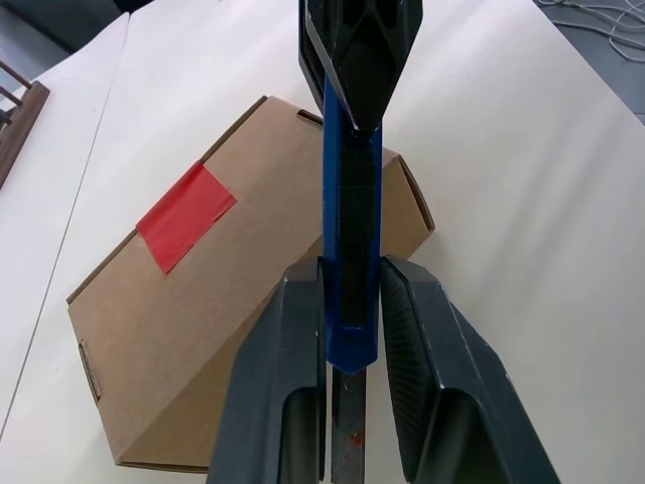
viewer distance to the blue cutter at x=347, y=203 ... 98 mm
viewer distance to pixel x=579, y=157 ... 201 mm
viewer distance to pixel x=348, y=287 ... 99 mm
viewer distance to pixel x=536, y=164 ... 209 mm
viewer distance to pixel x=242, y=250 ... 154 mm
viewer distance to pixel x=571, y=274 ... 172 mm
